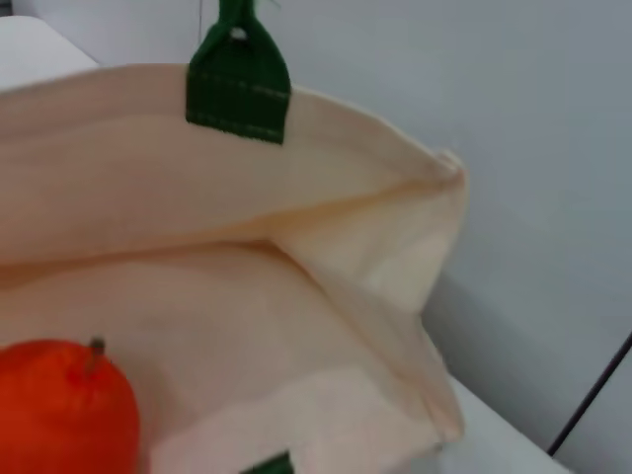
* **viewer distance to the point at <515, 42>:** 32.2 centimeters
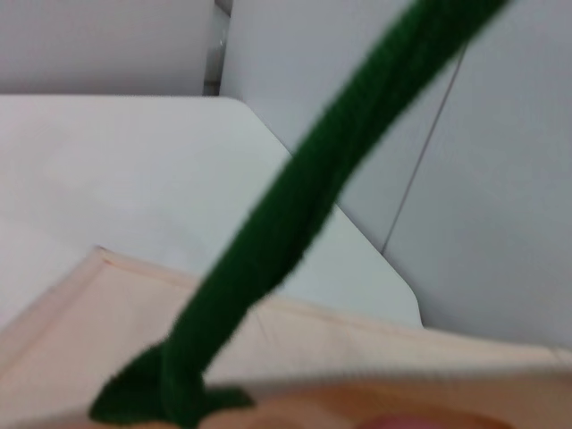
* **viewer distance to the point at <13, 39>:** 63.0 centimeters
